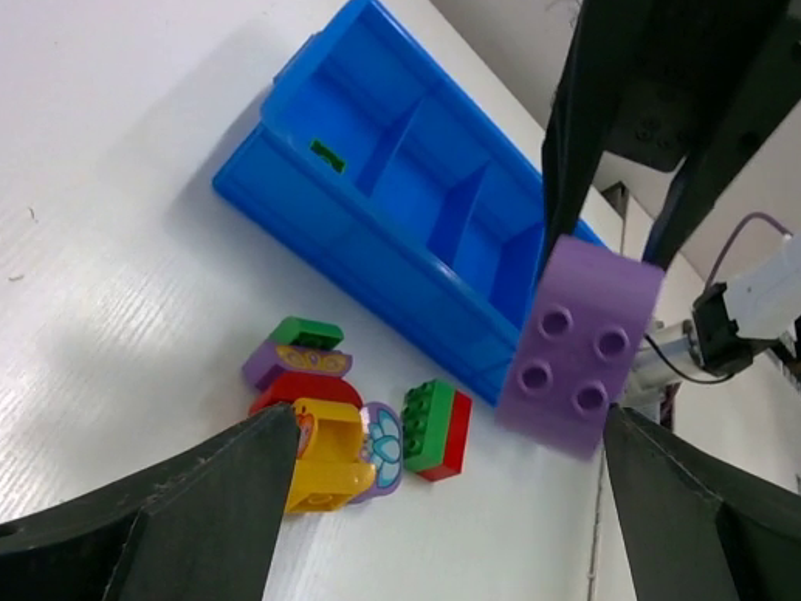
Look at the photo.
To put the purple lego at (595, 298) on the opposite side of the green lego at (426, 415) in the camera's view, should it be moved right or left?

Left.

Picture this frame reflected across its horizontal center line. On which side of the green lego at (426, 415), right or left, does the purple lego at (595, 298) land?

Right.

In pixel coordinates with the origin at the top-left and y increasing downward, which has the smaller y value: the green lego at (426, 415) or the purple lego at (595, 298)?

The purple lego.

